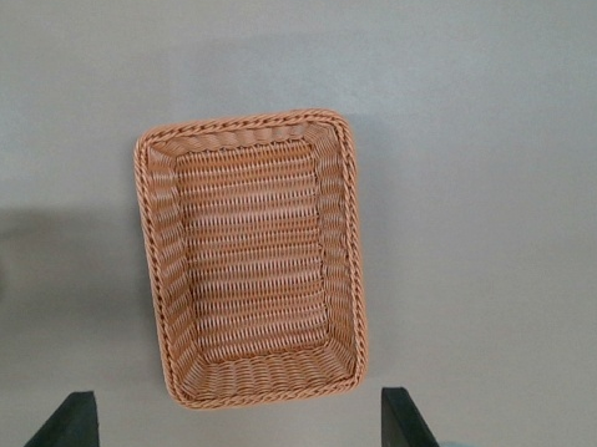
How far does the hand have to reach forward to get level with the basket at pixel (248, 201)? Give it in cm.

Looks like 44.4 centimetres.

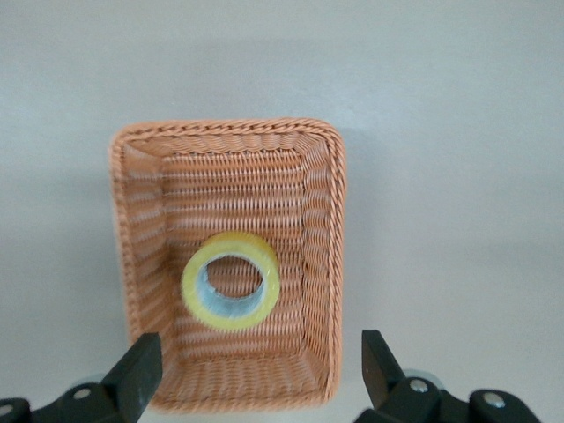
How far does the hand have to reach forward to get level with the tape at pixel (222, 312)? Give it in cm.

Looks like 23.5 centimetres.

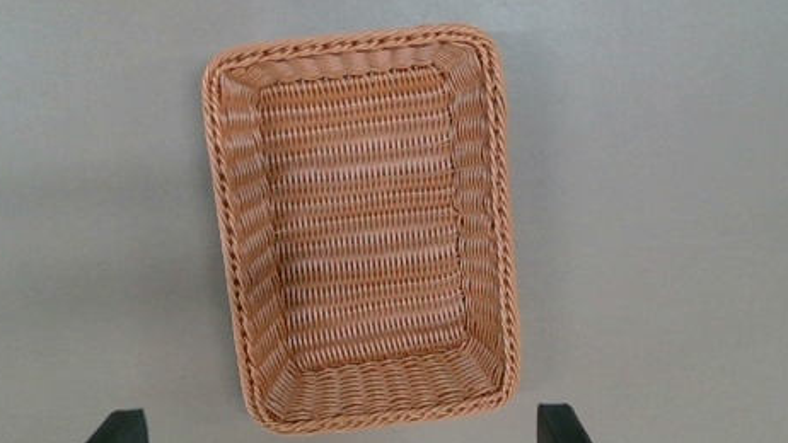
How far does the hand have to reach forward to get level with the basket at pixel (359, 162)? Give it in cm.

Looks like 44.6 centimetres.

